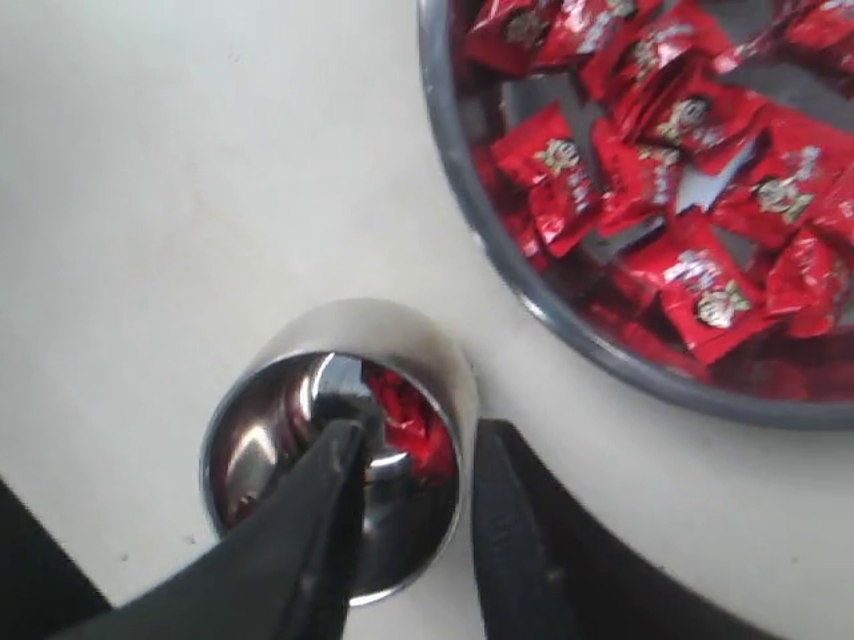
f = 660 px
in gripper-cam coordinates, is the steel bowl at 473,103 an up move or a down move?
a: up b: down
a

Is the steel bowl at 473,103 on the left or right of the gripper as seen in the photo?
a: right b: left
a

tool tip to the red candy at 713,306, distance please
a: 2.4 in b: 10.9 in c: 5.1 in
c

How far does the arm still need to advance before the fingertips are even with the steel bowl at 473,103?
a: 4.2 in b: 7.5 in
a

